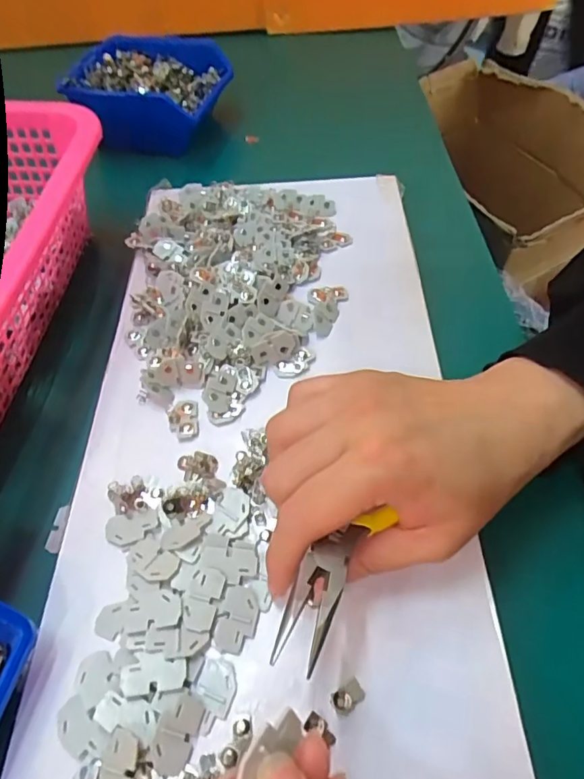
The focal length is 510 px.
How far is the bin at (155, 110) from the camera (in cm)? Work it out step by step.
Edges: (56, 86), (226, 86)
True size ≈ 16.8 cm
Apparent size = 226 − 56 = 170 px
Distance from the camera = focal length × true size / apparent size = 510 × 16.8 / 170 = 50.4 cm
